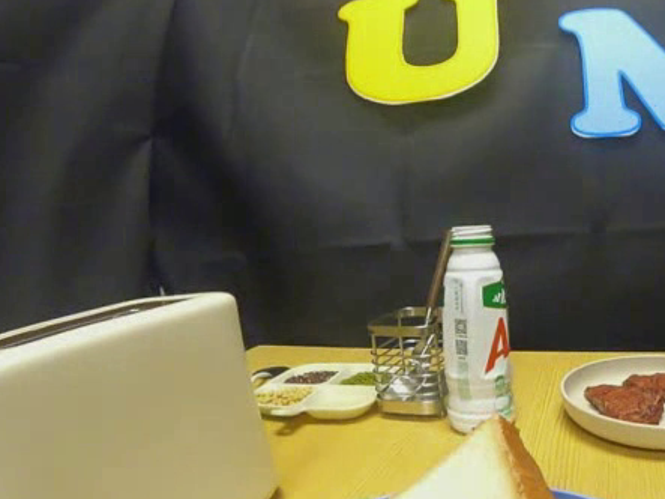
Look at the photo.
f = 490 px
point (179, 474) observed depth (mm): 237
depth of point (264, 161) (mm): 950
point (263, 450) range from camera (mm): 312
